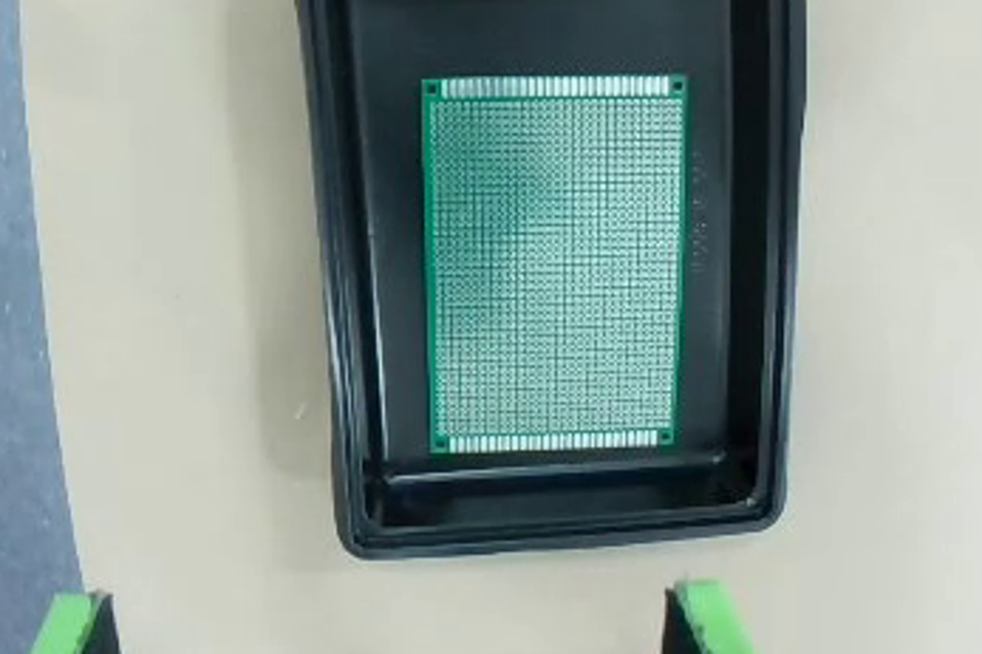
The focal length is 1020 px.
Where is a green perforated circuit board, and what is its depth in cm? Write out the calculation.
Pixel: (550, 171)
Edges: (554, 77), (554, 448)
Apparent size = 448 − 77 = 371 px
True size ≈ 11.8 cm
Depth = focal length × true size / apparent size = 1020 × 11.8 / 371 = 32.4 cm
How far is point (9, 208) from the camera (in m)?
1.199
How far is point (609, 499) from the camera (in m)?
0.318
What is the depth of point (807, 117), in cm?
29.6
